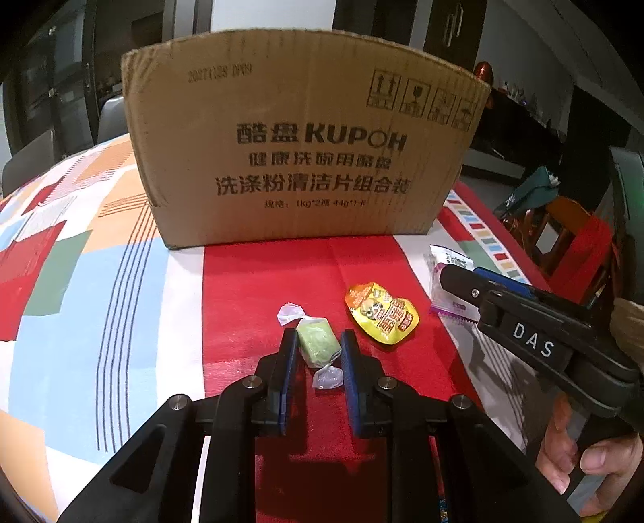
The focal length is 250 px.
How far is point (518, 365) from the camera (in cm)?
13.7
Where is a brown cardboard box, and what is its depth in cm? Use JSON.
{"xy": [306, 161], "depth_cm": 13.9}
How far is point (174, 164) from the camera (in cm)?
11.8
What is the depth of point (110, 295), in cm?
13.8
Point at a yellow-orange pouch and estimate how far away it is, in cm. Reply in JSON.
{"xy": [382, 314], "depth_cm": 13.8}
